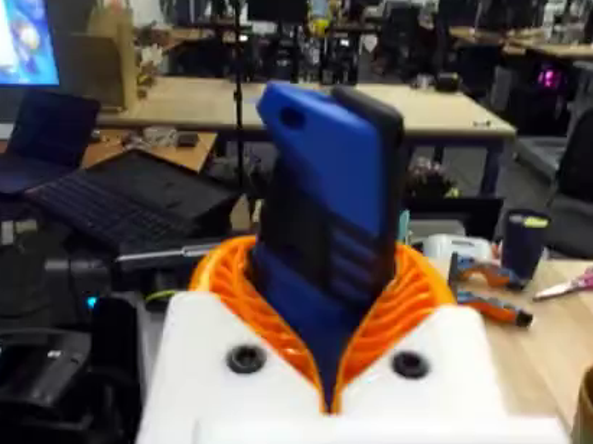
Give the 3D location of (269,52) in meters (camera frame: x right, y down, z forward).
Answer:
(-0.208, -1.305, 4.071)

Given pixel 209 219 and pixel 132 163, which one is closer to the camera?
pixel 209 219

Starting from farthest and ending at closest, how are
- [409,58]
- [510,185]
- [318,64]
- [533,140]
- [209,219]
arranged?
[409,58]
[318,64]
[533,140]
[510,185]
[209,219]

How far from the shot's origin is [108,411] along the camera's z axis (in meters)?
0.337

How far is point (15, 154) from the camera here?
66.17 inches

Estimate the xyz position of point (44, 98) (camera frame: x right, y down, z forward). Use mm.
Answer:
(-809, -397, 1731)

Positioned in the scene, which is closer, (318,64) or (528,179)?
(528,179)

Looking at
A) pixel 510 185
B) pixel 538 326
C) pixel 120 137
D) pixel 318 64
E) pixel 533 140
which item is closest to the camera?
pixel 538 326

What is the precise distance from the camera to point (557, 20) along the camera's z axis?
13.959 ft

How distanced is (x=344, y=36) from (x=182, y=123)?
9.614 ft

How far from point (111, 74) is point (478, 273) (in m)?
1.755

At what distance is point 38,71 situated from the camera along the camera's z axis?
1886 millimetres

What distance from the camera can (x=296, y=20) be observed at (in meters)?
3.950

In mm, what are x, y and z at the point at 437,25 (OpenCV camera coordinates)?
(1221, -1701, 4501)

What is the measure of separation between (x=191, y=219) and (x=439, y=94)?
179.0 cm

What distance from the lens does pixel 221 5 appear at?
166.39 inches

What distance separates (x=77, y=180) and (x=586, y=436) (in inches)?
44.39

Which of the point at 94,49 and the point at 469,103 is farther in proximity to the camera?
the point at 469,103

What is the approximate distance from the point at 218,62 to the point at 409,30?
1.807 metres

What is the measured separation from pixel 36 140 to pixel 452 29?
395.9 centimetres

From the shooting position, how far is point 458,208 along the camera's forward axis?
4.776 ft

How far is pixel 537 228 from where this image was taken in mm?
828

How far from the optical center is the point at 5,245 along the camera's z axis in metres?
2.398
